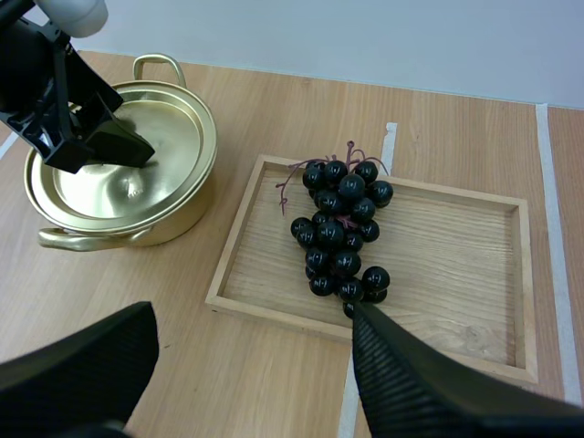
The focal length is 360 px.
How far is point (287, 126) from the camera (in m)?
0.408
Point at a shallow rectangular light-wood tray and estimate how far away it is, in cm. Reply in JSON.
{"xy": [453, 250], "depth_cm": 31.8}
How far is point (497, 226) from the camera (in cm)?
32.6
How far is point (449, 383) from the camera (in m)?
0.065
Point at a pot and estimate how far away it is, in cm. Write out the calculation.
Pixel: (108, 205)
Edges: (44, 247), (205, 106)
Apparent size = sqrt((205 - 44)^2 + (247 - 106)^2) = 214 px
Actual size: about 17.7 cm
Depth = focal length * actual size / apparent size = 360 * 17.7 / 214 = 29.8 cm
